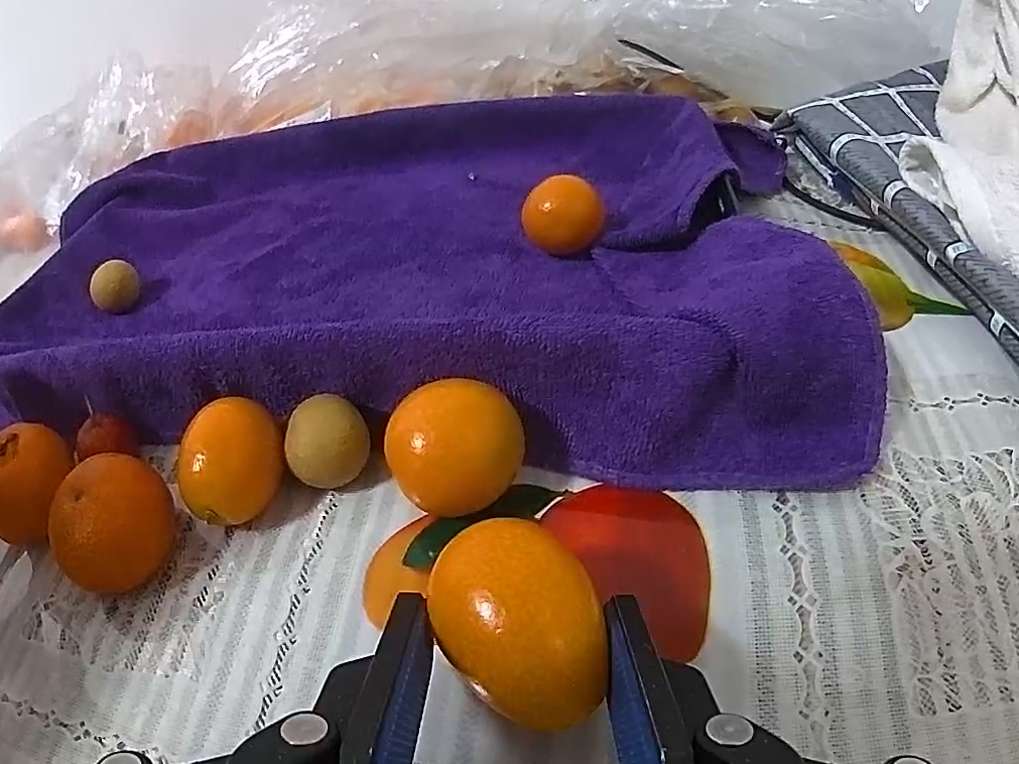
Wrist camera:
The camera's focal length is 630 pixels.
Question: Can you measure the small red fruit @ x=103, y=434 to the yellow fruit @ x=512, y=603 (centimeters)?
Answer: 15.5 centimeters.

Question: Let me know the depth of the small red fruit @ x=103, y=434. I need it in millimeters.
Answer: 173 millimeters.

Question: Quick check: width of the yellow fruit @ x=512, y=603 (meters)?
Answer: 0.029 meters.

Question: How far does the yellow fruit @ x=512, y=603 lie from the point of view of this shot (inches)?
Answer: 4.1 inches.

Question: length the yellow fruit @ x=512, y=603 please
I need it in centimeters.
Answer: 4.0 centimeters.

